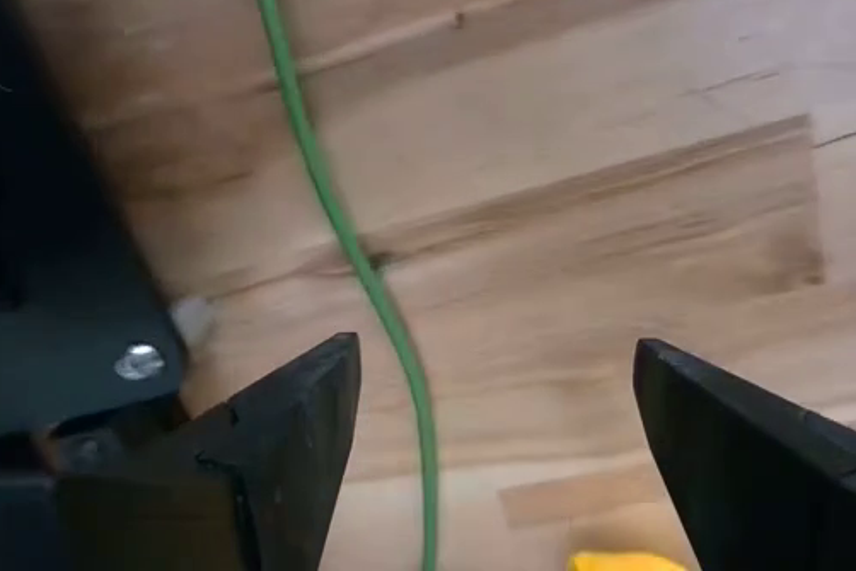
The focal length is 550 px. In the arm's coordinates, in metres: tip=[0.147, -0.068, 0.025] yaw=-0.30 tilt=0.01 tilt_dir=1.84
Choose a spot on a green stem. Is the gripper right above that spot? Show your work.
Green stem: pixel (353, 249)
Spot straight below the gripper: (495, 294)
Offset right in the image ≈ -0.036 m
Offset up in the image ≈ 0.012 m
Image right, in the arm's axes = (cos(yaw), sin(yaw)) = (cos(-0.30), sin(-0.30)) = (0.955, -0.296)
Image up, in the arm's axes = (-sin(yaw), cos(yaw)) = (0.296, 0.955)
Move = offset right × image right + offset up × image up = -0.036 × (0.955, -0.296) + 0.012 × (0.296, 0.955) = (-0.031, 0.022) m
New position = tip + move = (0.147, -0.068) + (-0.031, 0.022) = (0.116, -0.046) m
Length of the move = √((-0.031)² + 0.022²) = 0.038 m
Lined up (within 0.02 m)? 0.038 ≥ 0.02, so no
